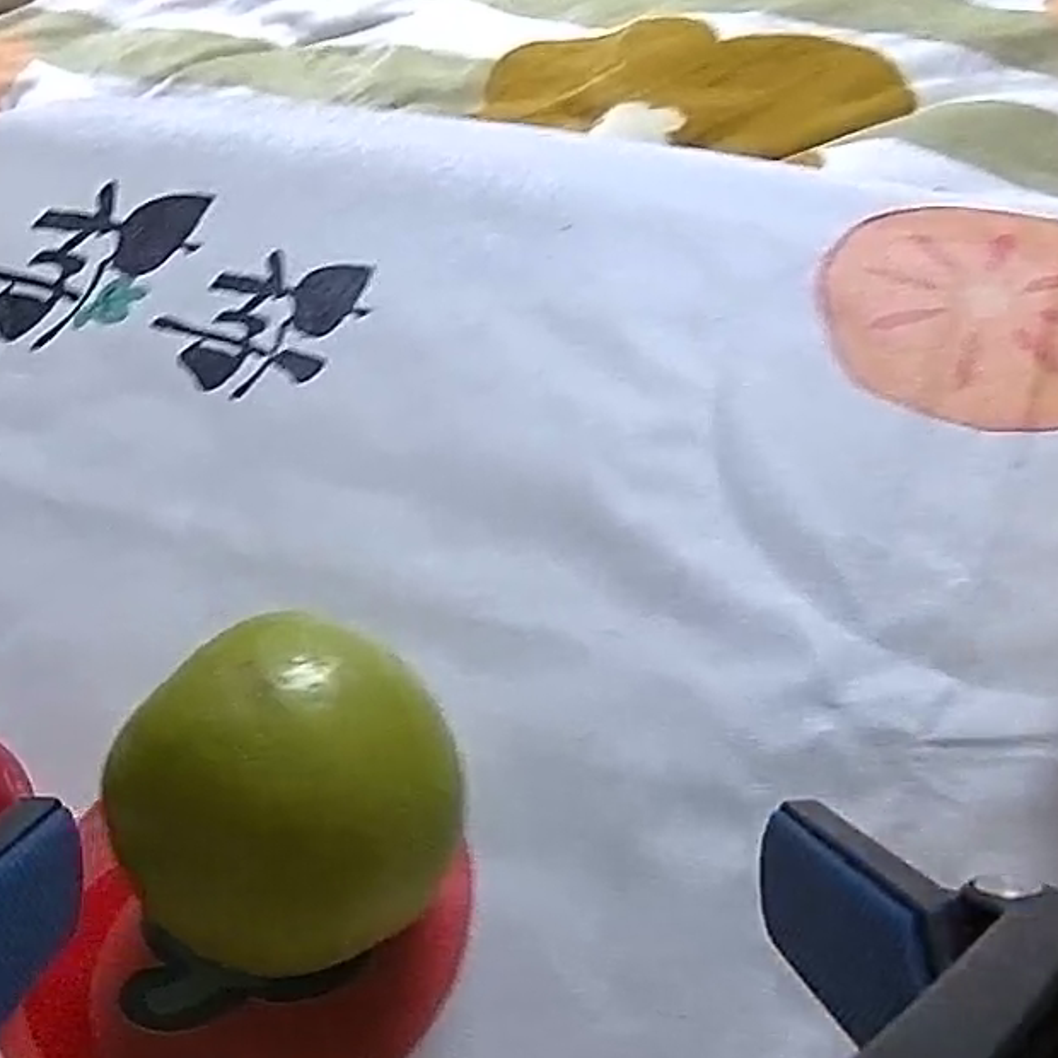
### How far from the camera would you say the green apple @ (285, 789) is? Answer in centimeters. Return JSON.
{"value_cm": 16.6}

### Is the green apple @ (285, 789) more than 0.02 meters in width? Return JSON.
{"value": true}

